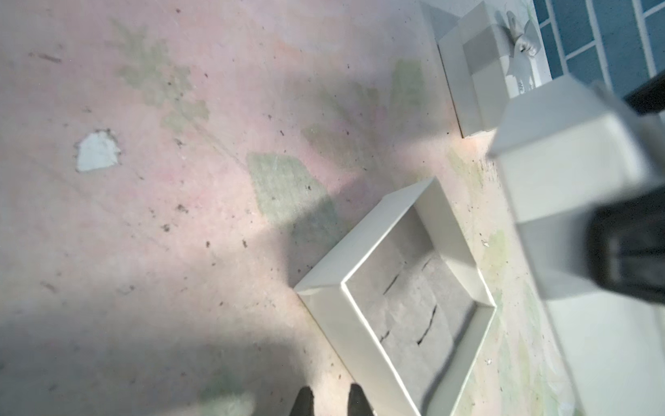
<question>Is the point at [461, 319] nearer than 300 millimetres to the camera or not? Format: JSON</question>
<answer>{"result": true}</answer>
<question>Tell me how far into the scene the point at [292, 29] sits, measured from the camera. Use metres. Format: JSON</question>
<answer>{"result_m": 0.129}</answer>
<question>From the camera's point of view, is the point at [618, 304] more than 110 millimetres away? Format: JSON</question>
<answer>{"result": false}</answer>
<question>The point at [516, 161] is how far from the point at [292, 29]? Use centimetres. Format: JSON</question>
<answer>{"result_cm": 10.9}</answer>
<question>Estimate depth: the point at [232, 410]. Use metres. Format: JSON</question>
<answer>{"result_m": 0.081}</answer>
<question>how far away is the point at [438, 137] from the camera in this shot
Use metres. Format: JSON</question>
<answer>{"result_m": 0.188}</answer>
